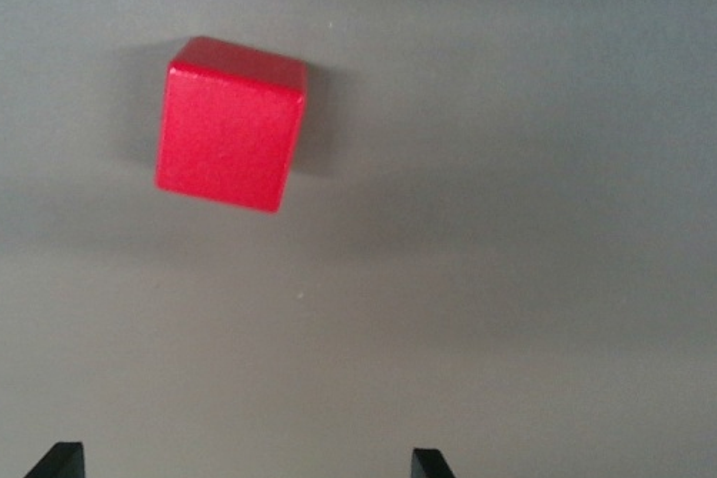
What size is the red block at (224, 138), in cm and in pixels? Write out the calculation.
Real size ≈ 6.4 cm
Endpoints: (211, 198), (245, 48)
Apparent size = √((245 - 211)² + (198 - 48)²) = 154 px
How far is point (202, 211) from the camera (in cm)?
28.2
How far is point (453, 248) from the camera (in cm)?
28.9
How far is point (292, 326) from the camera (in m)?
0.321
